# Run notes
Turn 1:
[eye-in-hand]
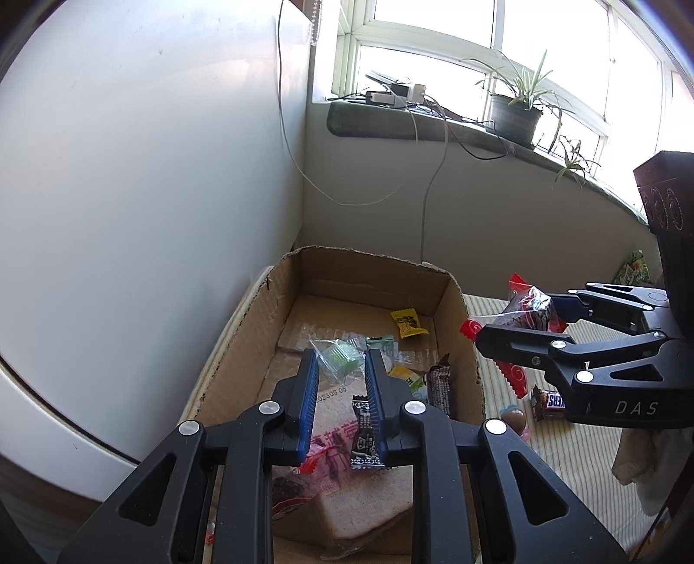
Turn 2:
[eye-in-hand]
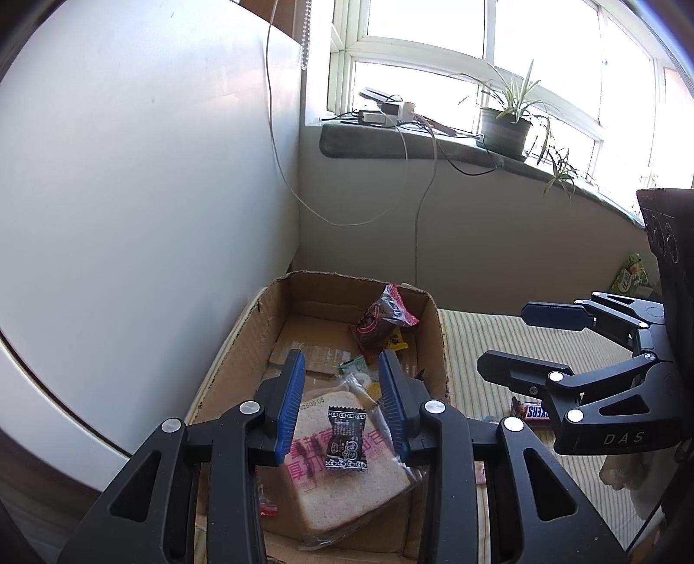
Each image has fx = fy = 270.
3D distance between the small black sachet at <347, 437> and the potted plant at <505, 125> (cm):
69.7
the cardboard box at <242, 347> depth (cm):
21.4
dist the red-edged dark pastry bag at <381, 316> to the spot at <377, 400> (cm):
7.8
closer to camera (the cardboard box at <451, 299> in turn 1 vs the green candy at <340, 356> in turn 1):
green candy
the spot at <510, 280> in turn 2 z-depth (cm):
66.5
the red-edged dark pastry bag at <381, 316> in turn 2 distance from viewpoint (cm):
24.9
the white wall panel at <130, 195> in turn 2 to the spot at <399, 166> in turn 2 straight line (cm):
53.2
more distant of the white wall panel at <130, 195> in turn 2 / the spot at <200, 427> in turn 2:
white wall panel at <130, 195> in turn 2
